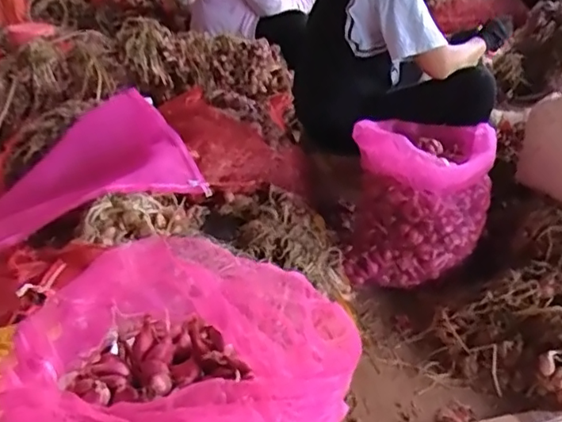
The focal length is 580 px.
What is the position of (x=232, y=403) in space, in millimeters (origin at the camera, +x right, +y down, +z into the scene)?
(-35, 140, 422)

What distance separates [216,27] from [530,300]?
206.6 centimetres

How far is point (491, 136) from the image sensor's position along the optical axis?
1.327 meters

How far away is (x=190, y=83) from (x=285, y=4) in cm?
69.5

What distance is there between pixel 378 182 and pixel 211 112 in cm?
55.7

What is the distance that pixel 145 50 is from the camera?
197.2 cm

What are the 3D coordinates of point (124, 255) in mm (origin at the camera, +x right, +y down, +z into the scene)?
(-157, 45, 592)

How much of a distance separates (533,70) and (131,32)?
137.5 cm

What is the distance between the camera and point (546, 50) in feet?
5.723

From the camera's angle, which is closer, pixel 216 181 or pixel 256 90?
pixel 216 181

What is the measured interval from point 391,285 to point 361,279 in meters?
0.079

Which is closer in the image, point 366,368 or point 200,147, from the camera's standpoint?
point 366,368

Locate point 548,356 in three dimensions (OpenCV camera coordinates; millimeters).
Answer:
(501, 272, 1058)

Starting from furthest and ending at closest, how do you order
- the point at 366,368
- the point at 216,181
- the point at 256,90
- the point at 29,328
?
1. the point at 256,90
2. the point at 216,181
3. the point at 366,368
4. the point at 29,328

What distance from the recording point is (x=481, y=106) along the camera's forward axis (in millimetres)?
1548

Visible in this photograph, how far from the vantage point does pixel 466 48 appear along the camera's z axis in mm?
1474

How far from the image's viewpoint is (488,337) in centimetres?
117.0

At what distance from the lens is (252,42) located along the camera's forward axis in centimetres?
227.1

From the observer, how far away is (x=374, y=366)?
1151 mm

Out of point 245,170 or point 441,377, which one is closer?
point 441,377

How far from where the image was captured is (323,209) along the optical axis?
1.720 meters

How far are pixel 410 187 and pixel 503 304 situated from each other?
0.316m

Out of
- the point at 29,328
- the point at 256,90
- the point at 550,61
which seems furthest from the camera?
the point at 256,90
